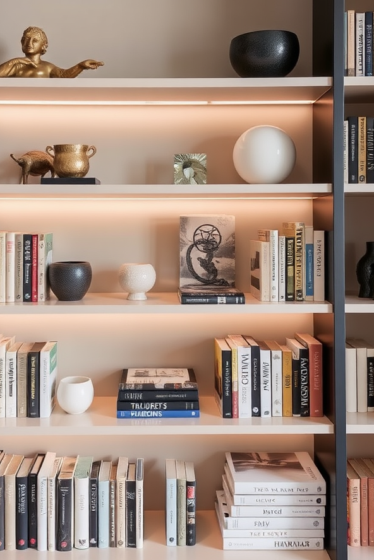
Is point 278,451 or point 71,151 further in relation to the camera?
point 278,451

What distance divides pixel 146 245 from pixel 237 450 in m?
0.79

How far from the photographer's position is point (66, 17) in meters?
2.05

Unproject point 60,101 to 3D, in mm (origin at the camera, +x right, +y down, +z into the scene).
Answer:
(-425, -600, 1980)

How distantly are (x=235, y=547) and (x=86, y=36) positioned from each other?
1.75m

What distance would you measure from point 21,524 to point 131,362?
24.2 inches

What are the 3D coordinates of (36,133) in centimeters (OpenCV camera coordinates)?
(-53, -52, 209)

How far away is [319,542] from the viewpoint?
1997 millimetres

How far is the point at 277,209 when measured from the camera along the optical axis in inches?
85.5

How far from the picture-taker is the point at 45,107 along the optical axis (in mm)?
2071

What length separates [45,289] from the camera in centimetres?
194

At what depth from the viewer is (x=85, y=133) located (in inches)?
82.5

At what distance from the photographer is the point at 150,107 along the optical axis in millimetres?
2099

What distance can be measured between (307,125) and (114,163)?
0.70 m

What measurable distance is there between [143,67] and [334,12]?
26.2 inches

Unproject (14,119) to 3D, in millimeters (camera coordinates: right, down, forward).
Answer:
(-606, -565, 2074)

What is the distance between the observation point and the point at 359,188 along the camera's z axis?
185 centimetres

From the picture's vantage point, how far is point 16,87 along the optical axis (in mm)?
1797

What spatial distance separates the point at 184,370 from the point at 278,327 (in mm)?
371
